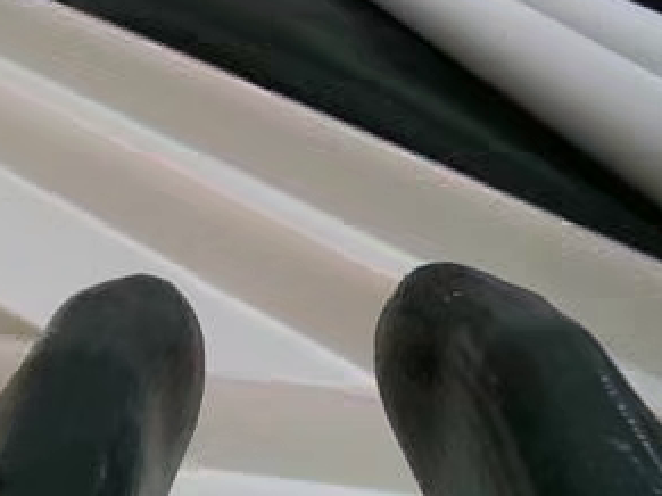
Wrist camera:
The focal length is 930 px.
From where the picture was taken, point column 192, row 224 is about 23.5 cm away.
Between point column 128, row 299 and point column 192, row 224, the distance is 14.7 cm.
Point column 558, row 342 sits 7.7 cm from the camera.
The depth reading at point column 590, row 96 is 30.3 cm.
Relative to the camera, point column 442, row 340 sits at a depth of 8.6 cm.
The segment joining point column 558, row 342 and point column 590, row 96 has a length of 24.1 cm.
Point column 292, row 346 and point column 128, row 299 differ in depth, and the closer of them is point column 128, row 299.
